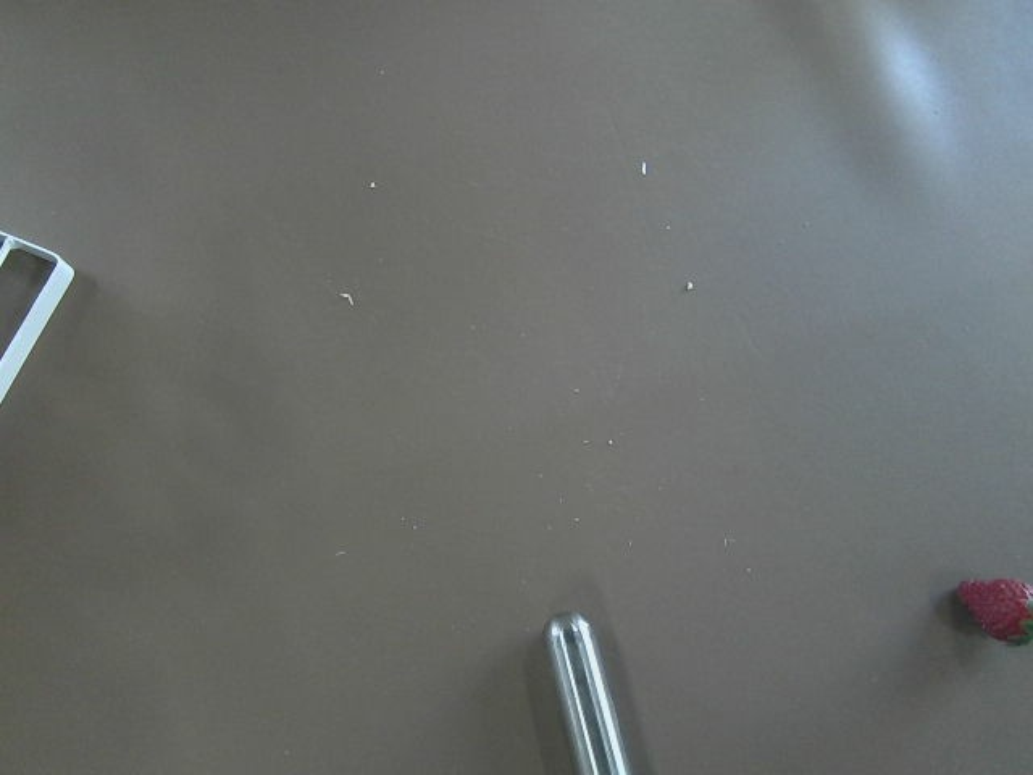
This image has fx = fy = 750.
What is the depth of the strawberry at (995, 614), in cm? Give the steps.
Real span ≈ 2.6 cm
Opposite edges: (995, 580), (995, 636)
Span in pixels = 636 - 580 = 56 px
Depth = focal length * real span / span in pixels = 750 * 2.6 / 56 = 34.8 cm
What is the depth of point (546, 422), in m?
0.369
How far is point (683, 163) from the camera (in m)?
0.415
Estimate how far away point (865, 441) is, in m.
0.390
